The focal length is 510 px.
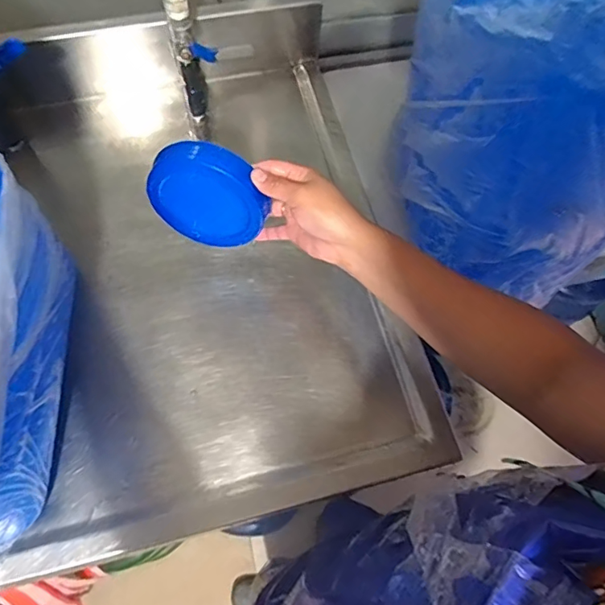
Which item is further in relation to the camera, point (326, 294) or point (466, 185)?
point (326, 294)

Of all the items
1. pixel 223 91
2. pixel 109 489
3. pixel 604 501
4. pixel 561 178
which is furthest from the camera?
pixel 223 91

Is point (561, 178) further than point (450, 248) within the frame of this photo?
No

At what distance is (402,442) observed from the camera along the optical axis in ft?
1.74

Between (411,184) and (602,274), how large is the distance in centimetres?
40.2

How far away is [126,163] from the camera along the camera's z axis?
0.69 m

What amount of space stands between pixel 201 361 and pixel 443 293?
0.28 m

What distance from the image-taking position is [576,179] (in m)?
0.38

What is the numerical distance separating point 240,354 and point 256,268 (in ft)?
0.35

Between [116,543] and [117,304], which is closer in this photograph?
[116,543]

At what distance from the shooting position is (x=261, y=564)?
1.21m

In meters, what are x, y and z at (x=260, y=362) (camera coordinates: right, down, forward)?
(-0.048, 0.067, 0.574)

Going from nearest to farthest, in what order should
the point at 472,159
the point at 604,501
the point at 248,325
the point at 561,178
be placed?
1. the point at 604,501
2. the point at 561,178
3. the point at 472,159
4. the point at 248,325

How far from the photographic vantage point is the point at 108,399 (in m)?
0.55

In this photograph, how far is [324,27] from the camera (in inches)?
31.36

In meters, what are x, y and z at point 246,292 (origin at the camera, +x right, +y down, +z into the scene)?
(-0.066, -0.012, 0.605)

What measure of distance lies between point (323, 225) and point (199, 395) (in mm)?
241

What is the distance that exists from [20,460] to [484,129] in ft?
1.56

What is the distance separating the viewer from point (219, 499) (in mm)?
511

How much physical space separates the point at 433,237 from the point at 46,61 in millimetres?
561

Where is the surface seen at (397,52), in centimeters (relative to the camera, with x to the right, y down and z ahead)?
(15.5, -40.8, 83.3)

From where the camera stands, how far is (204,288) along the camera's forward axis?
598 mm

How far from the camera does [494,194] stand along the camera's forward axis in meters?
0.43
